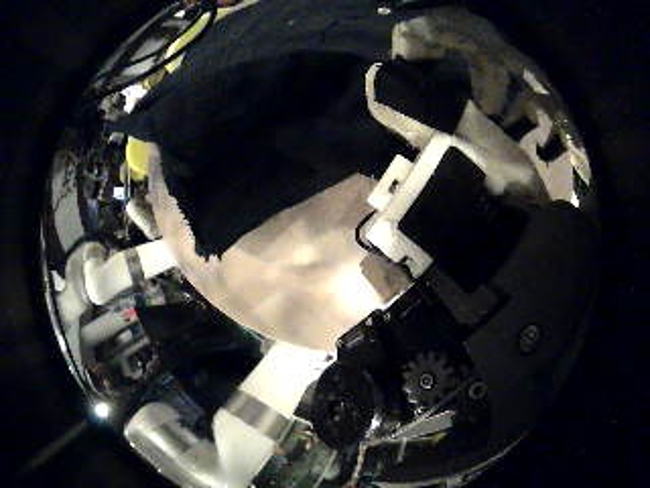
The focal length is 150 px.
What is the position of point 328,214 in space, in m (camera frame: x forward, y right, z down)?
(0.105, 0.005, -0.018)

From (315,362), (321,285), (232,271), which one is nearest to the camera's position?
(321,285)

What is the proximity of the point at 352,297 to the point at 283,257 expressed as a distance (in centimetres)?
6.6

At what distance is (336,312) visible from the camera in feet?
0.408

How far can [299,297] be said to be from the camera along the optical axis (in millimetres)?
134

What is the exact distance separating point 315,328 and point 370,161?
149mm

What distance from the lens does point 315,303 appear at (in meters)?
0.129

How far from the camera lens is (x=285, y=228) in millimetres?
121

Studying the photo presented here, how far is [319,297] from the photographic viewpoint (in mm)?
126

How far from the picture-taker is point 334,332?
13.1 cm

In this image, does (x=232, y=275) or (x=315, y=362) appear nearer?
(x=232, y=275)

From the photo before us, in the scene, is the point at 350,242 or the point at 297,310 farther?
the point at 297,310

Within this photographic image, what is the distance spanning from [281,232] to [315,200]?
0.132 ft

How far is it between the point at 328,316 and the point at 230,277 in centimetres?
12.4

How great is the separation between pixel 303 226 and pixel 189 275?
0.863ft

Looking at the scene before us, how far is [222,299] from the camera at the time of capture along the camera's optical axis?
192 mm

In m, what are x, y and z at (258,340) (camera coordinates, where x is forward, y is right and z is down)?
(0.297, -0.141, 0.232)

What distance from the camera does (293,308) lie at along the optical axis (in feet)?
0.461

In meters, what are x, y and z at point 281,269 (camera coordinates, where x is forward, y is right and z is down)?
(0.133, -0.035, 0.027)

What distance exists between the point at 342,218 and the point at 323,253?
30 millimetres

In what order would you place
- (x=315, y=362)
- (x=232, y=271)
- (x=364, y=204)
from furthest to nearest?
(x=315, y=362)
(x=232, y=271)
(x=364, y=204)

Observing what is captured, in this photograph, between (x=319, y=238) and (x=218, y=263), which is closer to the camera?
(x=319, y=238)

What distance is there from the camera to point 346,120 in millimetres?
81
